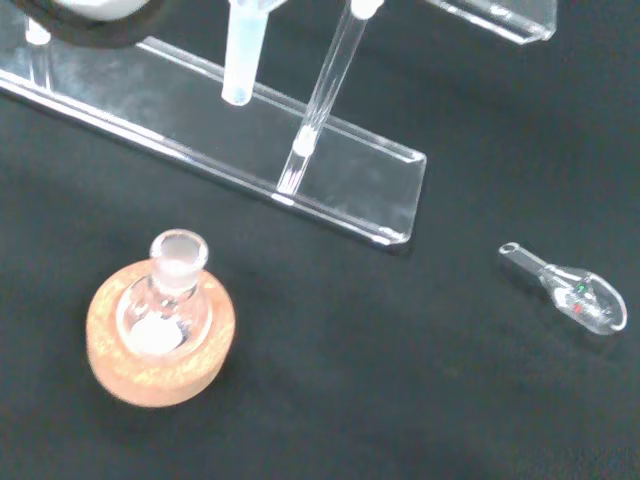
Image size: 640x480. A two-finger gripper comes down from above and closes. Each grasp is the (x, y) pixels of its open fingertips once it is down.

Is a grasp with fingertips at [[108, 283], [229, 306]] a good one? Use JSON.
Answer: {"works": true}

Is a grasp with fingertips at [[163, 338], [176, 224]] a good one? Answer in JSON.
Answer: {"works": true}

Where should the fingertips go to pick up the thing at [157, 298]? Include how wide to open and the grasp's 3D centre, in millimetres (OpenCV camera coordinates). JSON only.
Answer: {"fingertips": [[117, 257], [232, 290]], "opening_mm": 62, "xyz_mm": [-77, 18, 322]}

